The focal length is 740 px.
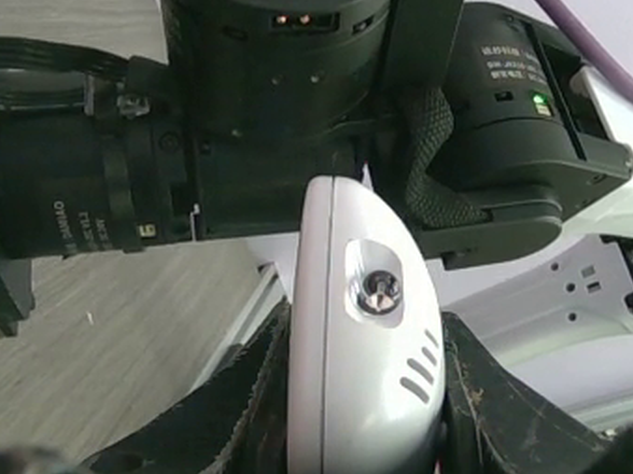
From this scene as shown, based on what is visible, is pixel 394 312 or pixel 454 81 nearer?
pixel 394 312

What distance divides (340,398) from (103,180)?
146mm

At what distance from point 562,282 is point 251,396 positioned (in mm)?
383

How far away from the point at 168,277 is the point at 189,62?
43.4 centimetres

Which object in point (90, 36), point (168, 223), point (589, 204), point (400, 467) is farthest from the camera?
point (90, 36)

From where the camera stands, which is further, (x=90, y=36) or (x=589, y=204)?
(x=90, y=36)

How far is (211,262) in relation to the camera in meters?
0.69

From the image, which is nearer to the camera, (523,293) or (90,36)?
(523,293)

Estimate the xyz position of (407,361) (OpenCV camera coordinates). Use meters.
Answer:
(0.011, 0.014, 0.084)

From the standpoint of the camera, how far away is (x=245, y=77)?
6.68 inches

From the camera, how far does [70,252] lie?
0.735 ft

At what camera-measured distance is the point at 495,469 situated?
65 millimetres

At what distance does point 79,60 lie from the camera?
0.21 metres

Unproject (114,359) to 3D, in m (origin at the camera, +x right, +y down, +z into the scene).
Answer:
(-0.126, 0.077, 0.477)

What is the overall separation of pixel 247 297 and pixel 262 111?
0.59 m

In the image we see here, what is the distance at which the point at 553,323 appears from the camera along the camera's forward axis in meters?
0.44

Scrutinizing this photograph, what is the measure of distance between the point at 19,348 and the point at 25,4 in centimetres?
24.2

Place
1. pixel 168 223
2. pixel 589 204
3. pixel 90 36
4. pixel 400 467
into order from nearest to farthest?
pixel 400 467
pixel 168 223
pixel 589 204
pixel 90 36

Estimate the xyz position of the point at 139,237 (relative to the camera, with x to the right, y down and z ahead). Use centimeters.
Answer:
(-5.2, 0.0, 22.2)

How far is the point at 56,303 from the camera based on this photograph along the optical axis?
1.428 feet

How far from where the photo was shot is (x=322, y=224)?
0.09 m

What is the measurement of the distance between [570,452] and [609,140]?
0.663 ft

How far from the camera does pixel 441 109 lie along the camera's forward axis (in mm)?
203
